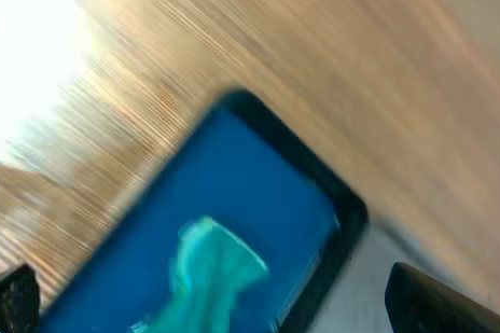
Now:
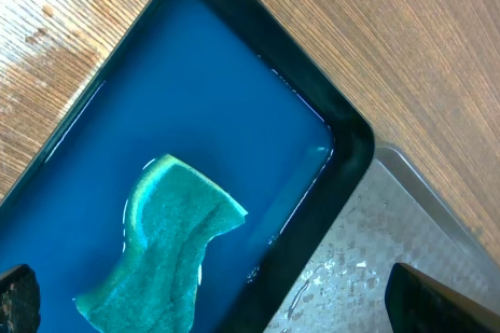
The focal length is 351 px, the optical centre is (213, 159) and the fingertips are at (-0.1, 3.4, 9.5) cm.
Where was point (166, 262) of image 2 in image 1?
[205, 302]
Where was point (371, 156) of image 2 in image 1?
[364, 220]
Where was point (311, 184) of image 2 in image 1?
[322, 249]
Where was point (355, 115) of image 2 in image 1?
[347, 190]
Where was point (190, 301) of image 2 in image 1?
out of view
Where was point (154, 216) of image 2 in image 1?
[197, 263]
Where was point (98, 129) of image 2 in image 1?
[160, 200]
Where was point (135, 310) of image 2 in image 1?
out of view
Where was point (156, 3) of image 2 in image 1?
[203, 114]
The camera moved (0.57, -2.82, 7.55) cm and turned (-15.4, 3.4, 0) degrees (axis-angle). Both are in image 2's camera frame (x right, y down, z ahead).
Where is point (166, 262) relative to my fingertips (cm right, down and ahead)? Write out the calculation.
In image 1: (205, 302)
Lens distortion: small
Without the rotation = (205, 302) rotated by (15.4, -3.4, 0) degrees = (185, 201)
Disparity in y = 201 - 262 = -61 px
Pixels from centre = 201 - 159 = 42 px
Depth = (focal length * move down - pixels from centre * move ahead) / disparity = (351 * (-2.82) - 42 * 7.55) / (-61) = (-989.82 - 317.1) / (-61) = -1306.92 / (-61) = 21.4 cm
Right of the camera = (x - centre x) * depth / focal length = (166 - 213) * 21.4 / 351 = -2.9 cm
Down from the camera = (y - centre y) * depth / focal length = (262 - 159) * 21.4 / 351 = 6.3 cm
From the fingertips = (right, down, depth) - fingertips = (-2.9, 6.3, 21.4) - (-0.1, 3.4, 9.5) = (-2.8, 2.9, 11.9) cm
Would the fingertips close on that exact spot? no
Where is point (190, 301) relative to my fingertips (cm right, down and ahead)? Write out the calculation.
In image 1: out of view, so can't triangulate
Depth: about 22.3 cm
Right of the camera = (x - centre x) * depth / focal length = (190 - 213) * 22.3 / 351 = -1.5 cm
Down from the camera = (y - centre y) * depth / focal length = (301 - 159) * 22.3 / 351 = 9.0 cm
From the fingertips = (right, down, depth) - fingertips = (-1.5, 9.0, 22.3) - (-0.1, 3.4, 9.5) = (-1.4, 5.6, 12.8) cm
Would the fingertips close on that exact spot? no
